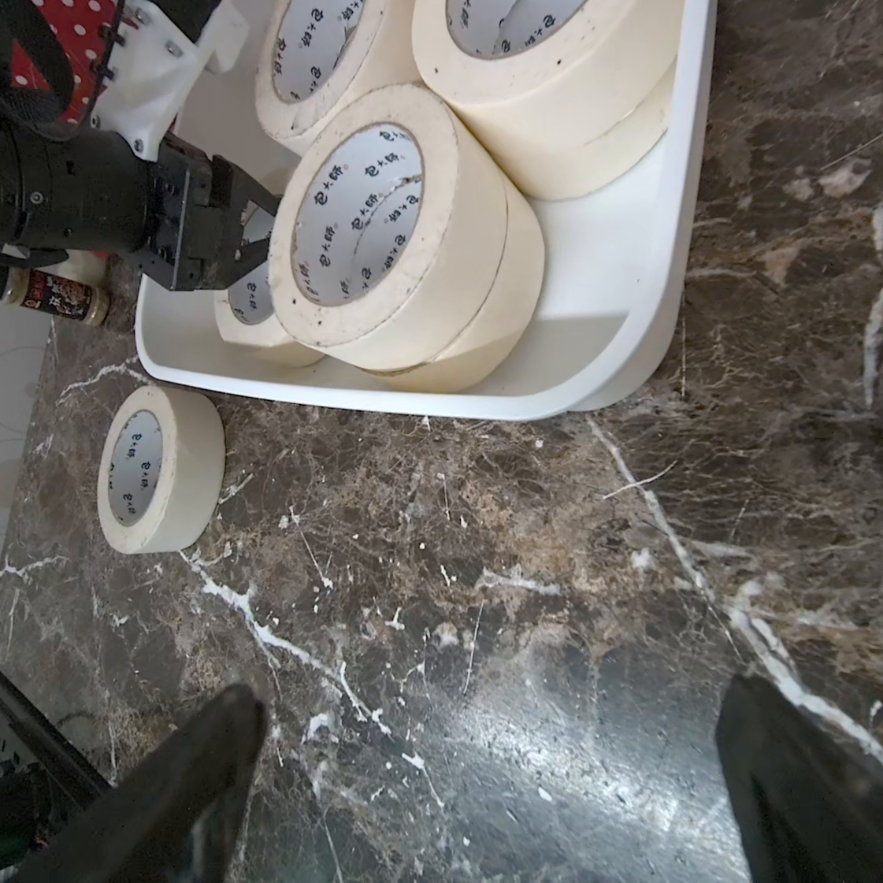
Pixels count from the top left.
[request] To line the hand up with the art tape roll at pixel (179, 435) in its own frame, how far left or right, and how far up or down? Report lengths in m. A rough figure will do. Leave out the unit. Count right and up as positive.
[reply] [-0.22, -0.09]
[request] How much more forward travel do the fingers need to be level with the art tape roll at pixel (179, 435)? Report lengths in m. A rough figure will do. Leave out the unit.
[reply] 0.26
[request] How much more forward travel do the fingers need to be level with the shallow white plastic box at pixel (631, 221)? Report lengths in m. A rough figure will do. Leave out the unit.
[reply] 0.20
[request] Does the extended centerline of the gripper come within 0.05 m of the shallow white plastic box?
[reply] no
